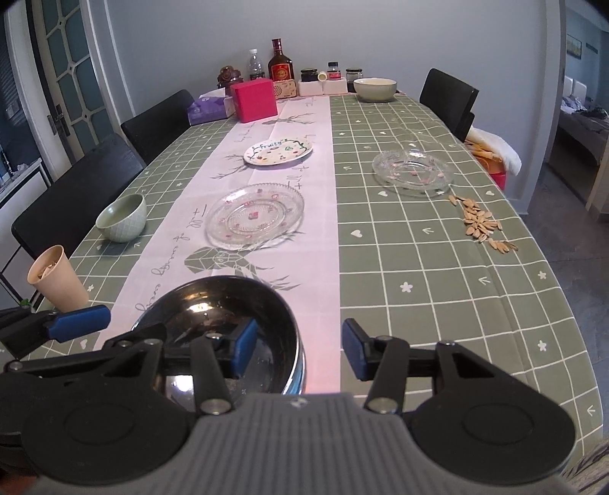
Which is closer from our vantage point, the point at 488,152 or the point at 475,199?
the point at 475,199

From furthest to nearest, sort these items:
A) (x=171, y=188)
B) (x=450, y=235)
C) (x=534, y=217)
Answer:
1. (x=534, y=217)
2. (x=171, y=188)
3. (x=450, y=235)

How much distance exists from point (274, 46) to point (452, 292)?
1.063 metres

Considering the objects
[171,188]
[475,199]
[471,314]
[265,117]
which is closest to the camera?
[471,314]

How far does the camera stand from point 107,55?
0.857 m

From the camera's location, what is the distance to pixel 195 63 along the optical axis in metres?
0.940

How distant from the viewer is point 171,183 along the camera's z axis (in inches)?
21.49

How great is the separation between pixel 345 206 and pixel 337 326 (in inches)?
7.96

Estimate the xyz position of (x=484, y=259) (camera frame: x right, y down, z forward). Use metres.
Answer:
(0.228, 0.004, 0.299)

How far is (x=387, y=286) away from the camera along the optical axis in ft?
0.966

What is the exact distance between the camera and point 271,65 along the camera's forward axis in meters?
0.924

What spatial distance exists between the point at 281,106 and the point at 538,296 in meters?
0.916

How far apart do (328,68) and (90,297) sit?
1.096 metres

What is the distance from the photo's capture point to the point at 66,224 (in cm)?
43.9

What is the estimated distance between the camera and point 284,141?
60.6 centimetres

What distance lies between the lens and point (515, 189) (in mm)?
1225

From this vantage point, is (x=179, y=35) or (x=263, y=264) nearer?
(x=263, y=264)

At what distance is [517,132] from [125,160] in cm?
162.0

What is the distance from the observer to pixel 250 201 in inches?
17.41

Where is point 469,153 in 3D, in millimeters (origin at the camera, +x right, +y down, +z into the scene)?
(363, -221, 505)

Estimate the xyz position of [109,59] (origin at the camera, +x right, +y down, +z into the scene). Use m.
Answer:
(-0.906, -0.935, 0.872)

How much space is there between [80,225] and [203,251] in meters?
0.358
